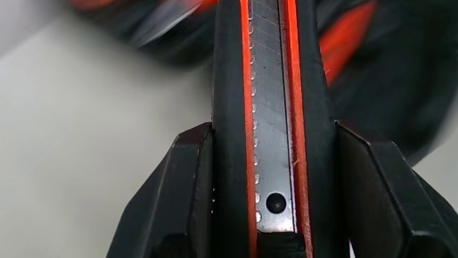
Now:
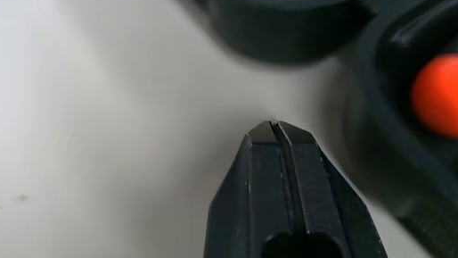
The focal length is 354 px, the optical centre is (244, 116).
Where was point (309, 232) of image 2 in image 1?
on the gripper
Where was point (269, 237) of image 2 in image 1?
on the gripper
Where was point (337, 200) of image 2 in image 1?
on the gripper
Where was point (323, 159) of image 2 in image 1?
on the gripper
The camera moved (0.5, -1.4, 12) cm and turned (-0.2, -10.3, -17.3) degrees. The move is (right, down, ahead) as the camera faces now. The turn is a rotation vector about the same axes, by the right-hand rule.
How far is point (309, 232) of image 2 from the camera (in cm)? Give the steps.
In image 1: it moves with the camera, so can't triangulate
Depth by eye: about 5.8 cm
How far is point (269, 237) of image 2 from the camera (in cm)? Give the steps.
In image 1: it moves with the camera, so can't triangulate
Depth by eye: about 5.7 cm
